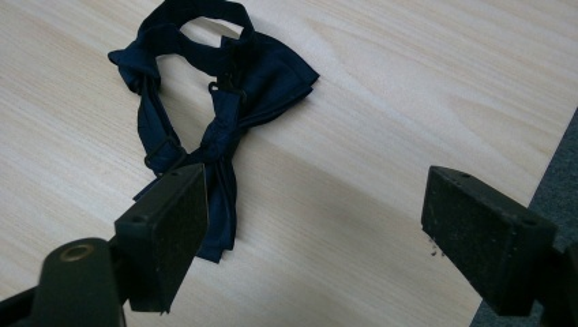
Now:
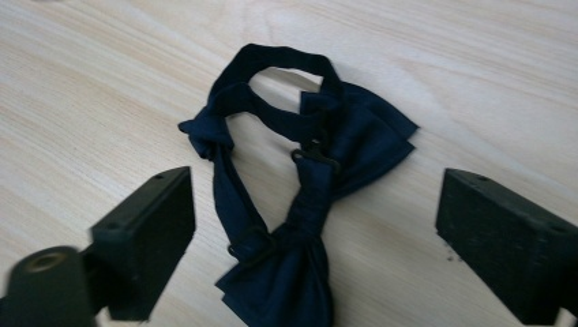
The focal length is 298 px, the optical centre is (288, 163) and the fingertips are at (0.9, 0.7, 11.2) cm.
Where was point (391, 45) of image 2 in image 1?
[304, 8]
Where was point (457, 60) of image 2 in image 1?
[354, 25]
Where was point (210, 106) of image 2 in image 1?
[139, 41]
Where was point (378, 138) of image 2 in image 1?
[283, 79]
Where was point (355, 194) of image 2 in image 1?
[262, 126]
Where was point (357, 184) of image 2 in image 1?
[263, 114]
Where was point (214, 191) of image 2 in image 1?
[139, 118]
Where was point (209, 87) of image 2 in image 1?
[139, 26]
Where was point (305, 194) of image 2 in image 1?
[217, 119]
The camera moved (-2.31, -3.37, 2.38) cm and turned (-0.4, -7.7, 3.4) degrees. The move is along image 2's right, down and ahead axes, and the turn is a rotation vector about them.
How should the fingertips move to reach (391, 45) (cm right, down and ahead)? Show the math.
In image 1: (304, 8)
Lens distortion: small
With the camera's turn undone = (304, 8) rotated by (0.4, 7.7, -3.4) degrees = (335, 1)
Shift in x = 335 - 391 = -56 px
Pixels from centre = 335 - 288 = 47 px
Depth = (focal length * move right - pixels from centre * move ahead) / shift = (298 * (-2.31) - 47 * 2.38) / (-56) = (-688.38 - 111.86) / (-56) = -800.24 / (-56) = 14.3 cm
Right of the camera = (x - centre x) * depth / focal length = (391 - 288) * 14.3 / 298 = 4.9 cm
Down from the camera = (y - centre y) * depth / focal length = (45 - 163) * 14.3 / 298 = -5.7 cm
Offset = (right, down, depth) - fingertips = (4.9, -5.7, 14.3) - (0.9, 0.7, 11.2) = (4.0, -6.4, 3.1) cm
Between the fingers? no
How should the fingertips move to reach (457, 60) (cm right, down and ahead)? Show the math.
In image 1: (354, 25)
Lens distortion: small
With the camera's turn undone = (354, 25) rotated by (0.4, 7.7, -3.4) degrees = (389, 12)
Shift in x = 389 - 457 = -68 px
Pixels from centre = 389 - 288 = 101 px
Depth = (focal length * move right - pixels from centre * move ahead) / shift = (298 * (-2.31) - 101 * 2.38) / (-68) = (-688.38 - 240.38) / (-68) = -928.76 / (-68) = 13.7 cm
Right of the camera = (x - centre x) * depth / focal length = (457 - 288) * 13.7 / 298 = 7.8 cm
Down from the camera = (y - centre y) * depth / focal length = (60 - 163) * 13.7 / 298 = -4.7 cm
Offset = (right, down, depth) - fingertips = (7.8, -4.7, 13.7) - (0.9, 0.7, 11.2) = (6.9, -5.4, 2.5) cm
Between the fingers? no
